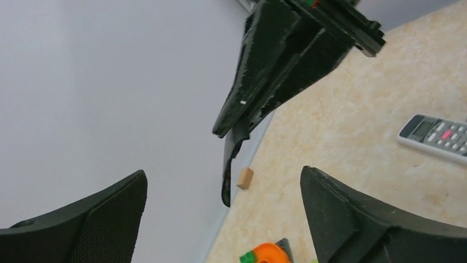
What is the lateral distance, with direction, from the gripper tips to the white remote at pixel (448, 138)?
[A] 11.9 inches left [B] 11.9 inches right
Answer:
[B]
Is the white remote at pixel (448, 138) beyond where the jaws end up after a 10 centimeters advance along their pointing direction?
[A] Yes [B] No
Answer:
[A]
